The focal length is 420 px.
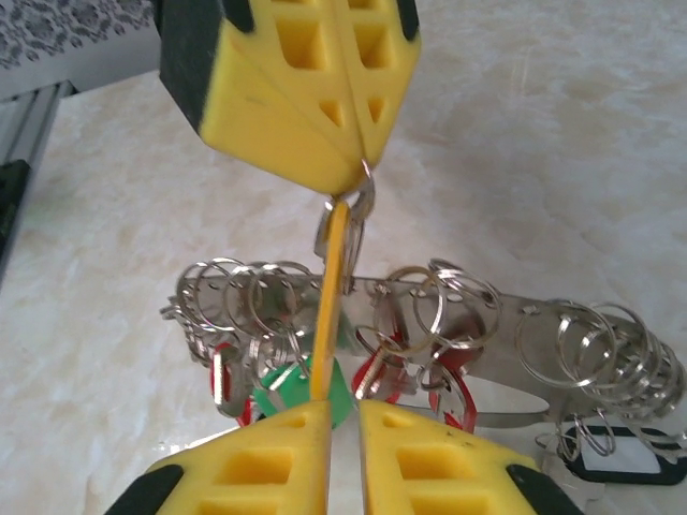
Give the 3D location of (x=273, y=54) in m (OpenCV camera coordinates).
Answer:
(-0.014, -0.041, 0.082)

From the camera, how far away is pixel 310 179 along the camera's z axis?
10.0 centimetres

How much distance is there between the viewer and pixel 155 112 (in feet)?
1.555

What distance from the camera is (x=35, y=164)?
1.452 ft

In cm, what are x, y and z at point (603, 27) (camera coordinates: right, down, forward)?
(26.5, -23.9, 42.6)

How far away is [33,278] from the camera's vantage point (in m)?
0.321

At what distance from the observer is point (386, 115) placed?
0.097m

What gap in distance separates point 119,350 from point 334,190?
22.4 cm

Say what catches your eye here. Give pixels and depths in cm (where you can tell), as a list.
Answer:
- keyring (366, 200)
- black tag (623, 468): 17.6 cm
- yellow tag (333, 290): 9.9 cm
- green tag (288, 388)

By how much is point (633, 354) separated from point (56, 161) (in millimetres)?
518

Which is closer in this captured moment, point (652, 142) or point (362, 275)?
point (362, 275)

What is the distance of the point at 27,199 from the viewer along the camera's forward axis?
399 millimetres

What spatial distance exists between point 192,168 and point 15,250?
0.160 m

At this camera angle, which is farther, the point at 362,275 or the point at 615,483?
the point at 362,275

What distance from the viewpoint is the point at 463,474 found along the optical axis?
0.067 metres

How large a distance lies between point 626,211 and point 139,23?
625mm

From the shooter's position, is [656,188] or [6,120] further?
[6,120]

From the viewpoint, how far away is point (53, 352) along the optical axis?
0.270m
